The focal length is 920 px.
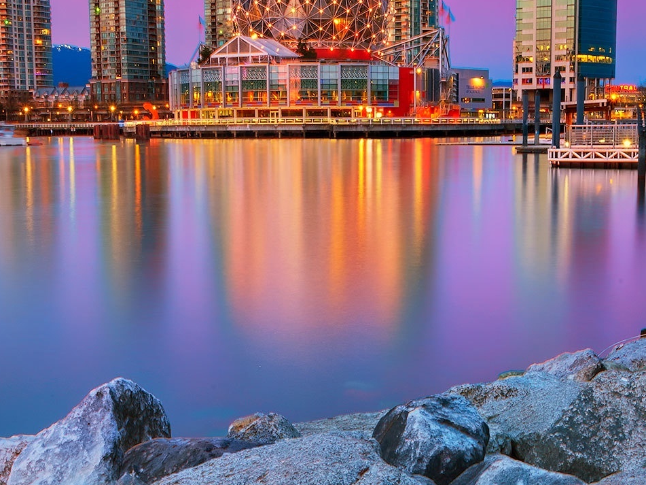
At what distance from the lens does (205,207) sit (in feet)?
81.5

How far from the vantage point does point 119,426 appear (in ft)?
14.6

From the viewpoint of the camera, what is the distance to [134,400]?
466cm

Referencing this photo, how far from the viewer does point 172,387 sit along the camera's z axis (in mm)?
8855

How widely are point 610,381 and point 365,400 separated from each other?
4.07m

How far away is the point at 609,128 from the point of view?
39.8 metres

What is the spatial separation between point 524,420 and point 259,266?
35.7 feet

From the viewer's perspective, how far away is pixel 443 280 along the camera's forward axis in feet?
46.2

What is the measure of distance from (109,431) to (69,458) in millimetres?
210

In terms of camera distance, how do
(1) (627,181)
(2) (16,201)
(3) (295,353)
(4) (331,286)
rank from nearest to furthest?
(3) (295,353)
(4) (331,286)
(2) (16,201)
(1) (627,181)

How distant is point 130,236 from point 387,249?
5459 millimetres

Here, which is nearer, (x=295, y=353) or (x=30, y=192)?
(x=295, y=353)

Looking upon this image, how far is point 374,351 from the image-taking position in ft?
32.2

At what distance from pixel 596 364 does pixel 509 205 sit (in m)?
19.5

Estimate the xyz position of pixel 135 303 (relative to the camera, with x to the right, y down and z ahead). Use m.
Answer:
(-2.50, 0.82, 12.41)

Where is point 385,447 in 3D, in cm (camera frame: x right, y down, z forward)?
(29, 95, 429)

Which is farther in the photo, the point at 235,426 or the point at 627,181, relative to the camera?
the point at 627,181

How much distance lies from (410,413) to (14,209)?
867 inches

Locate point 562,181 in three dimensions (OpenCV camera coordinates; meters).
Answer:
(8.56, -2.15, 32.71)

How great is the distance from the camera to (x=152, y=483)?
11.7 feet

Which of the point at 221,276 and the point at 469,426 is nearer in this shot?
the point at 469,426

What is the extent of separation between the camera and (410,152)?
5785 centimetres

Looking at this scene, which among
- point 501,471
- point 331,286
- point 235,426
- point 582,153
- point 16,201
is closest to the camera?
point 501,471
